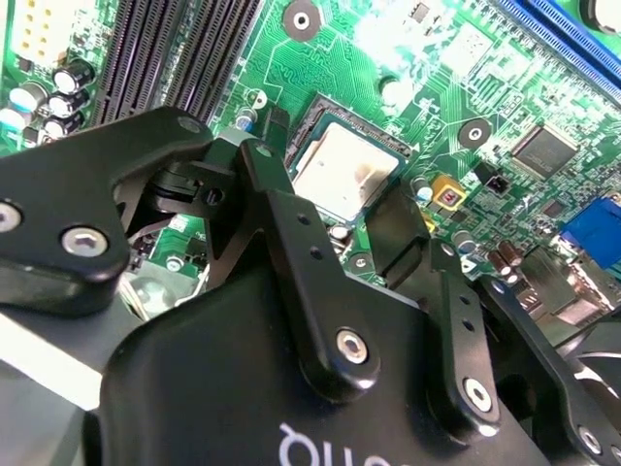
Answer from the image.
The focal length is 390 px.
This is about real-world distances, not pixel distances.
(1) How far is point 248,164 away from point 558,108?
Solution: 0.12 m.
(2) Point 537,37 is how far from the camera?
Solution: 0.12 m.
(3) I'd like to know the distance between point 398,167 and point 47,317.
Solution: 0.12 m.
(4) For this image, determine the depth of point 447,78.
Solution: 0.13 m.
